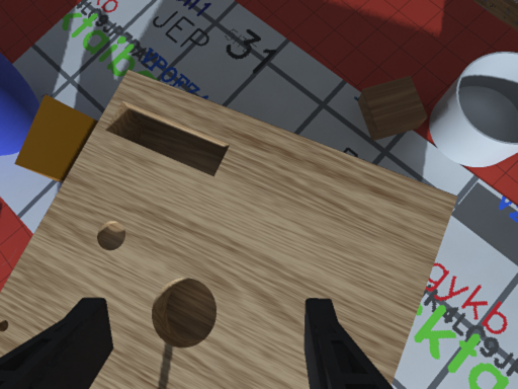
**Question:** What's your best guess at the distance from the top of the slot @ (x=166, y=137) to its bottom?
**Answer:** 3 centimetres

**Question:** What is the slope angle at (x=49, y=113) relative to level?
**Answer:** 56 degrees

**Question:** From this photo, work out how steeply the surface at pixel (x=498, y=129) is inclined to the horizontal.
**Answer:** 0 degrees

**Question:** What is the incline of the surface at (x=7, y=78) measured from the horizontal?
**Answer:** 86 degrees

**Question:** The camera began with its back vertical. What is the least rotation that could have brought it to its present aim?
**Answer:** 76 degrees

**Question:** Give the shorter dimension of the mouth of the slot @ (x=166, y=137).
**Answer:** 2 centimetres

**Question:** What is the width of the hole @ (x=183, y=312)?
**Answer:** 3 centimetres

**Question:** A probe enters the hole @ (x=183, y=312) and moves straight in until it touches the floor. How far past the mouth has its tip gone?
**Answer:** 2 centimetres

